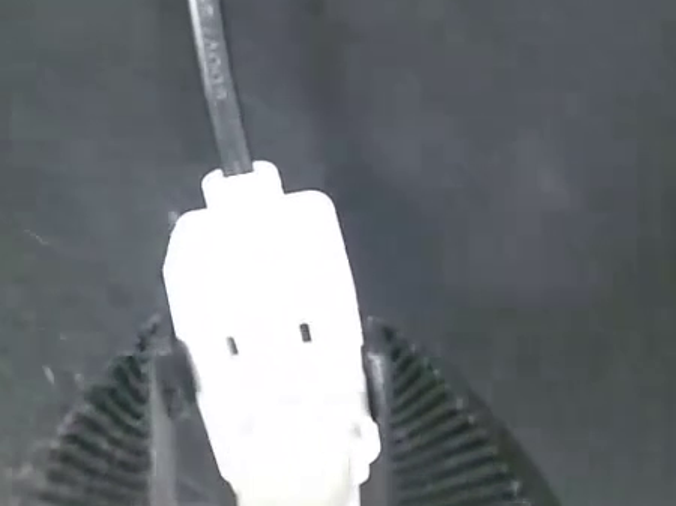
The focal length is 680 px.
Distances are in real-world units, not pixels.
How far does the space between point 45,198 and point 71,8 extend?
3.9 centimetres

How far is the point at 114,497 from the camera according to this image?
8.6 centimetres

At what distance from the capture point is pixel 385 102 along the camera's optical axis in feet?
0.453

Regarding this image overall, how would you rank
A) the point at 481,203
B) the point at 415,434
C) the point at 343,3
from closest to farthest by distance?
the point at 415,434 < the point at 343,3 < the point at 481,203

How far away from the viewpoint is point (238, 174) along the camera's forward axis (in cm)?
11.7

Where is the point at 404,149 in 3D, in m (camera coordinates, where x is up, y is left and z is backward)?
(0.022, -0.014, -0.143)

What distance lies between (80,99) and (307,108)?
0.045m

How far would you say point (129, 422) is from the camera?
0.321ft

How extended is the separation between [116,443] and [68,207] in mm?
66

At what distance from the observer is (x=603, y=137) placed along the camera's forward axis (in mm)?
145

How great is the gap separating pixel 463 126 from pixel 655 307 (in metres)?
0.067

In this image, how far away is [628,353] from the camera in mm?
170

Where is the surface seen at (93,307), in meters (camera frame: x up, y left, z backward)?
(-0.012, 0.055, -0.153)

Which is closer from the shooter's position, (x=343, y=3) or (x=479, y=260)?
(x=343, y=3)

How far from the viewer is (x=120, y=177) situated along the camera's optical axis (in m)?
0.141

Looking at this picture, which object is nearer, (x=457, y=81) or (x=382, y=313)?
(x=457, y=81)

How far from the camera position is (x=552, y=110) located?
142mm
